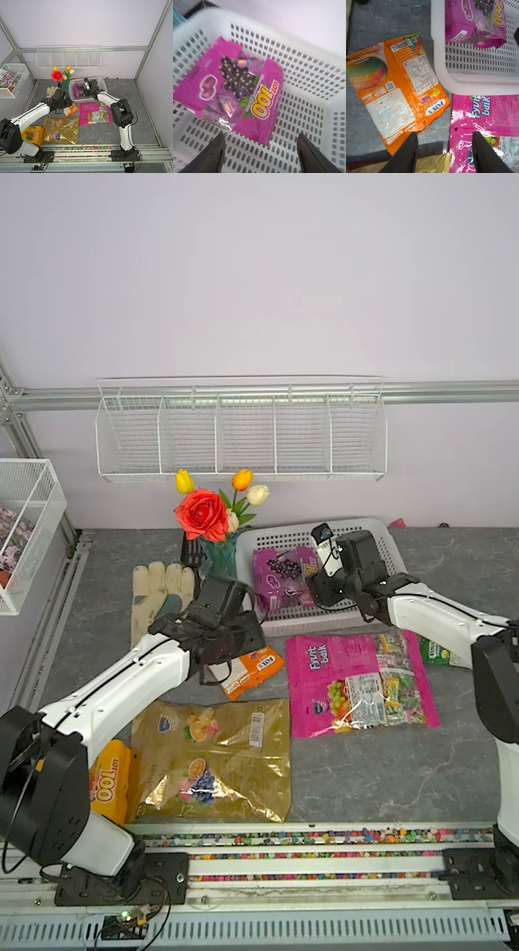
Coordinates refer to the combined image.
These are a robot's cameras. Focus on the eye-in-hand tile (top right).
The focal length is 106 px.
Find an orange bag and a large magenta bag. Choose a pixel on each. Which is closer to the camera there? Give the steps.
Orange bag: at (396, 90), depth ~ 17.1 cm
Large magenta bag: at (492, 122), depth ~ 24.3 cm
Depths: 17.1 < 24.3
Closer: orange bag
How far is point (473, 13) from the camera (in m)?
0.190
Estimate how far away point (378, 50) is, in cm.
17.0
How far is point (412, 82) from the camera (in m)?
0.181
